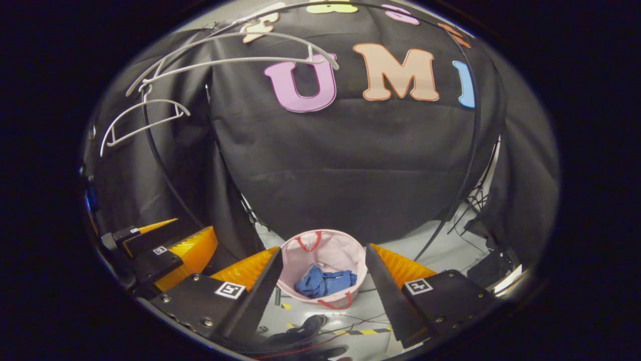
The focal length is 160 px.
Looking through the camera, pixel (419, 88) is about 44.4 centimeters away.
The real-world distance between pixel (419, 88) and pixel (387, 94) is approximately 15.6 centimeters.
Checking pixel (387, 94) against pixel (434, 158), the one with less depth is pixel (387, 94).
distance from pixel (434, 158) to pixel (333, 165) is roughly 50.8 centimeters
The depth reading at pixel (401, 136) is 60.0 centimeters.
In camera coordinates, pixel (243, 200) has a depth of 86.5 centimeters.
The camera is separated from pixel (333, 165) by 71.5 centimeters.
